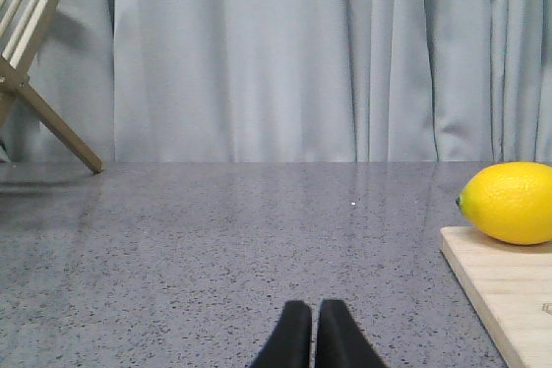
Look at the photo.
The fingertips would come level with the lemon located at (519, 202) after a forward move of 23.5cm.
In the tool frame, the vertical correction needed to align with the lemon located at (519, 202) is 5.8cm down.
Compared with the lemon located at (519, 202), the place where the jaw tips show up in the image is lower.
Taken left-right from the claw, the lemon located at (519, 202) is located 15.3cm to the right.
